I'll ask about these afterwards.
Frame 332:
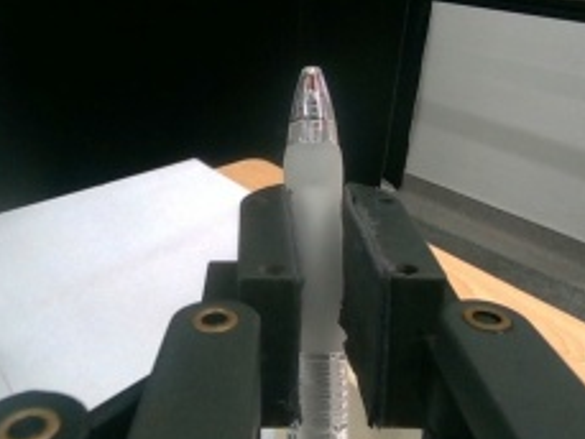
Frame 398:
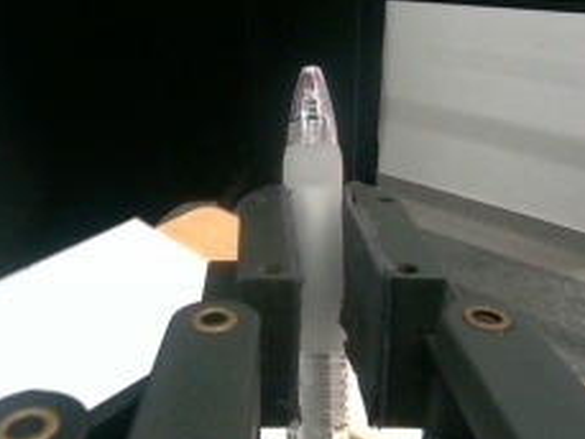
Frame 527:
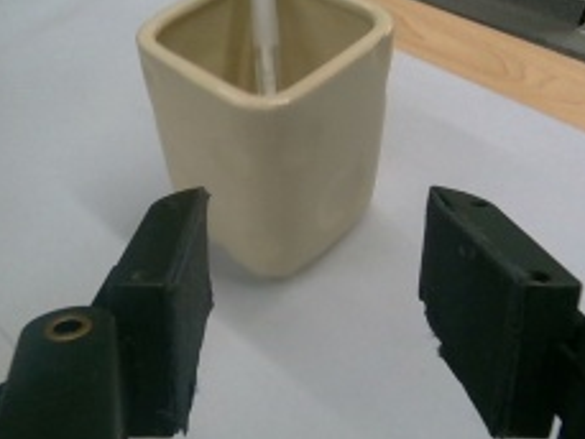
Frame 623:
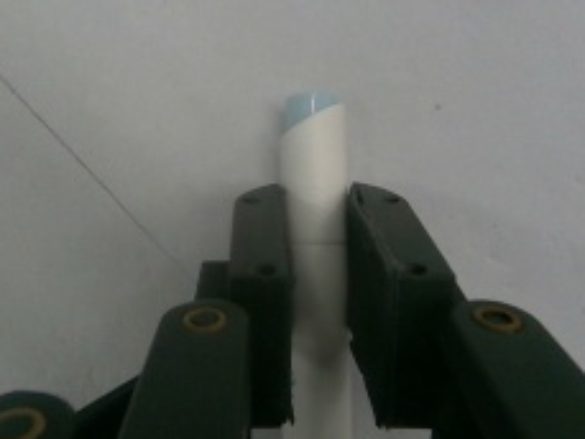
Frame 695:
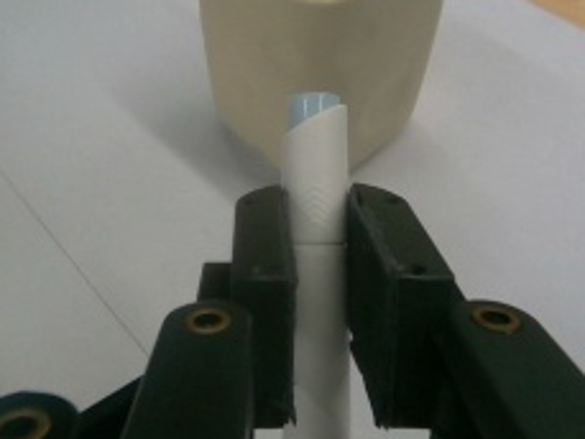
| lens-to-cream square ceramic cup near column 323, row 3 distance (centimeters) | 17 |
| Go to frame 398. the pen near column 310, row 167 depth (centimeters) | 10 |
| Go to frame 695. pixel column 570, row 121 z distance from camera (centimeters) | 28 |
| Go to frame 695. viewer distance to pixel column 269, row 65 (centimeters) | 20 |
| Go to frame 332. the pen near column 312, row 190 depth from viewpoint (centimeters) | 10 |
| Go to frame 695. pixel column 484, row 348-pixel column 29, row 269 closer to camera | pixel column 484, row 348 |
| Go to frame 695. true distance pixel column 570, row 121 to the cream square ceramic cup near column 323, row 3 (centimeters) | 17 |
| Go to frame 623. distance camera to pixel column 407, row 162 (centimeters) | 11 |
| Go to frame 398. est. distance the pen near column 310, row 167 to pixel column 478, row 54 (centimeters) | 166 |
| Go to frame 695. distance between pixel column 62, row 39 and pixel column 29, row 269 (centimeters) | 15 |
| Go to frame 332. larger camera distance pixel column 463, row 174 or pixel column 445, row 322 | pixel column 463, row 174 |
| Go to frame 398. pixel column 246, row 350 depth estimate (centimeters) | 6 |
